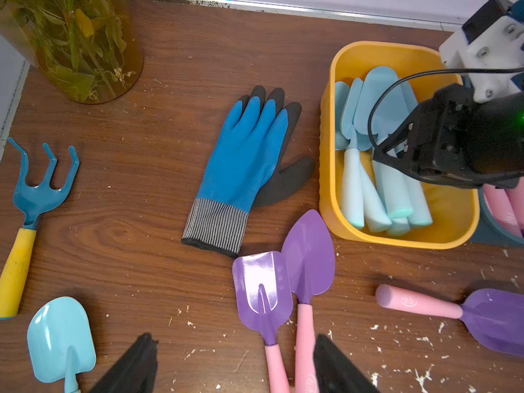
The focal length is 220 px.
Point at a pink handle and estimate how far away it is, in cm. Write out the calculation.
Pixel: (393, 298)
Edge pixels: (375, 293), (461, 315)
Apparent size = √((461 - 375)² + (315 - 293)²) = 89 px
Physical size ≈ 11.0 cm
Distance from the camera = focal length × physical size / apparent size = 220 × 11.0 / 89 = 27.2 cm
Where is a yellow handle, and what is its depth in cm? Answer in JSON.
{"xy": [6, 299], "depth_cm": 26.6}
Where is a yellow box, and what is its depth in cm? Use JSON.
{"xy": [454, 203], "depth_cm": 26.5}
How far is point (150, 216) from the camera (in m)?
0.307
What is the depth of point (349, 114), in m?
0.294
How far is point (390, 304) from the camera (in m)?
0.259
